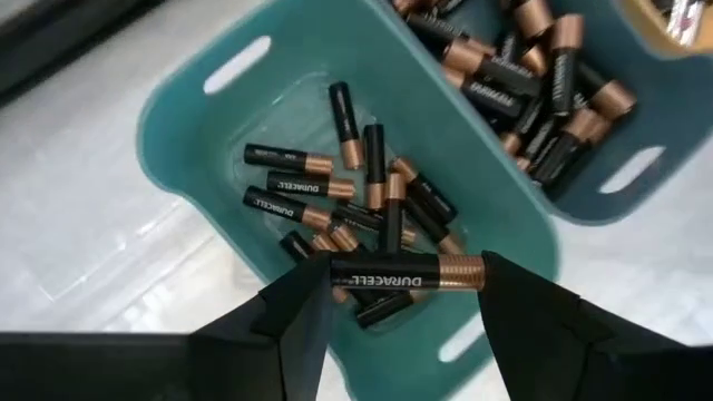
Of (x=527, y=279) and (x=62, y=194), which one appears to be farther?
(x=62, y=194)

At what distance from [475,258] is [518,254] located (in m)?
0.071

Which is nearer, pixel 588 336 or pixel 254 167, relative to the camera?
pixel 588 336

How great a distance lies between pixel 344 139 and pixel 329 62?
38mm

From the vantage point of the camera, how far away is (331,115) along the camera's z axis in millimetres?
184

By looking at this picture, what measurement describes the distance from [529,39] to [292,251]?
0.162 m

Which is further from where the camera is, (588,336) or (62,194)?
(62,194)

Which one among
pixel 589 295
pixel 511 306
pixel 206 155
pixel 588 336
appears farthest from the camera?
pixel 589 295

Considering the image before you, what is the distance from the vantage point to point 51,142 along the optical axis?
6.79 inches

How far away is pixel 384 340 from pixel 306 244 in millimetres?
60

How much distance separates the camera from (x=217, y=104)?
150 mm

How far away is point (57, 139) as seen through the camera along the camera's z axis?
0.173 m

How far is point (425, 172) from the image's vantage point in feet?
0.605

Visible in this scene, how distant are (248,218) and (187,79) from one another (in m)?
0.067

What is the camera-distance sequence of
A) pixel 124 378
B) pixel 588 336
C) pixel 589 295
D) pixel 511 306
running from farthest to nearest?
pixel 589 295 → pixel 511 306 → pixel 588 336 → pixel 124 378

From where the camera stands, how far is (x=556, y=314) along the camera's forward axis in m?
0.065

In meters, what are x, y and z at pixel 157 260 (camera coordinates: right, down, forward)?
(-0.100, 0.028, 0.178)

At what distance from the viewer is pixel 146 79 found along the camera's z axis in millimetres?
178

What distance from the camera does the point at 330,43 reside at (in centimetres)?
16.1

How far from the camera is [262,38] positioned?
0.141m

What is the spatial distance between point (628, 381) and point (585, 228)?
18.6cm

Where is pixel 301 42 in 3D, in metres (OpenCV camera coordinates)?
(-0.025, -0.070, 0.156)

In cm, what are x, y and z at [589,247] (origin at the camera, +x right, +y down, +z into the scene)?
(13.4, 2.5, 20.8)
